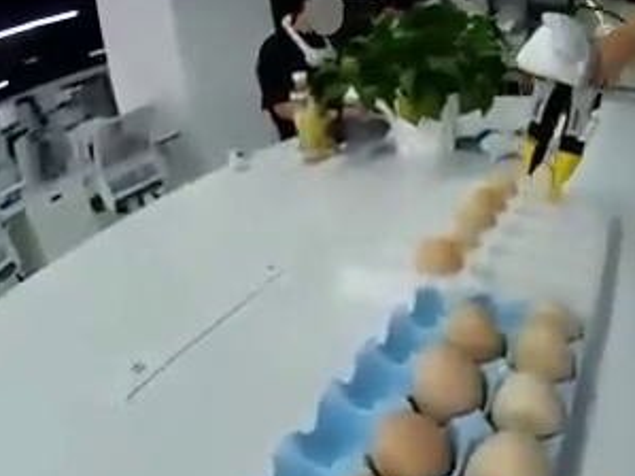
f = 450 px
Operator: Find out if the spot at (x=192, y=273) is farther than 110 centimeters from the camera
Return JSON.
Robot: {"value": false}
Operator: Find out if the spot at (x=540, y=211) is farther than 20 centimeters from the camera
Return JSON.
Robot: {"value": true}
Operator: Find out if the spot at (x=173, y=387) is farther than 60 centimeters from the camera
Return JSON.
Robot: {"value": false}
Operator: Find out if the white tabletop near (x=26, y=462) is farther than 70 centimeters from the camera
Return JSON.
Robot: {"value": false}
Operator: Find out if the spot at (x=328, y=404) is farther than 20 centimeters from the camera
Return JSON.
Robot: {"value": true}
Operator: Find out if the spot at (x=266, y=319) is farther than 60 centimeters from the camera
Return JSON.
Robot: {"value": false}
